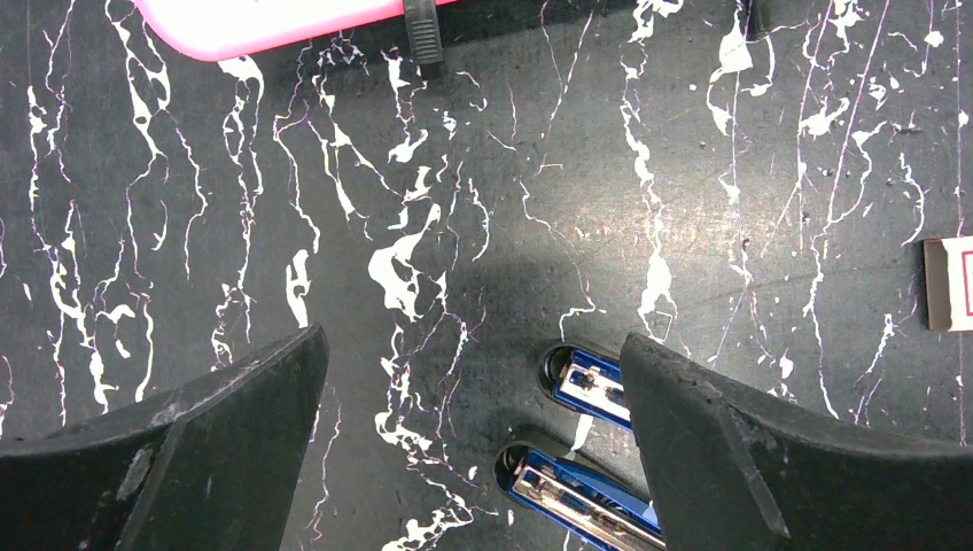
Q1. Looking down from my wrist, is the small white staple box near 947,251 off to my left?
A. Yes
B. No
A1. B. No

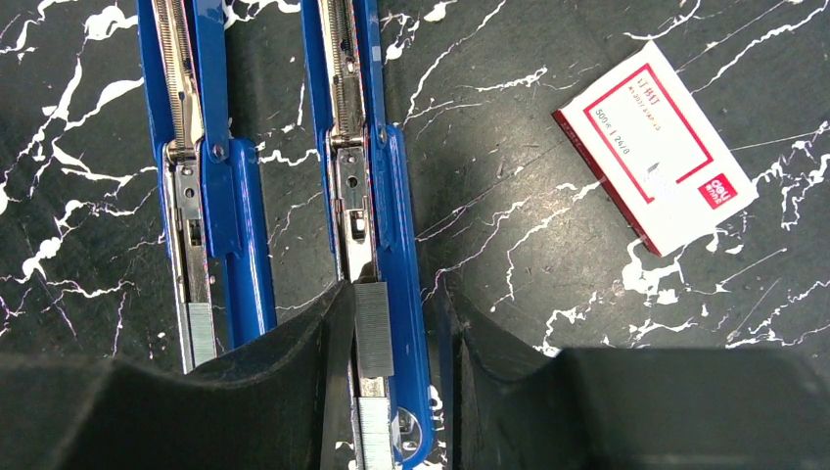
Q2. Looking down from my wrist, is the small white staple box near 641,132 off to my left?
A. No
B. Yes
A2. A. No

